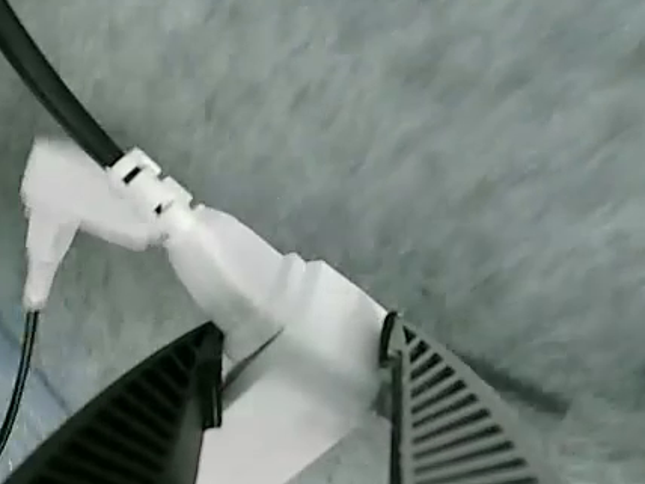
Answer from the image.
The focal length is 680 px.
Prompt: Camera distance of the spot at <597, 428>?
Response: 22.1 centimeters

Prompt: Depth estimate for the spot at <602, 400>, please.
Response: 21.8 centimeters

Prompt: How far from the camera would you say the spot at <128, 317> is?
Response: 26.7 centimeters

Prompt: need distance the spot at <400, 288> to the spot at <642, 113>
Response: 8.6 centimeters

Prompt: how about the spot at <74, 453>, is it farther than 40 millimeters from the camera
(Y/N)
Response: Y

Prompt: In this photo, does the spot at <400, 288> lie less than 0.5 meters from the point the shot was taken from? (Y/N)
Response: Y

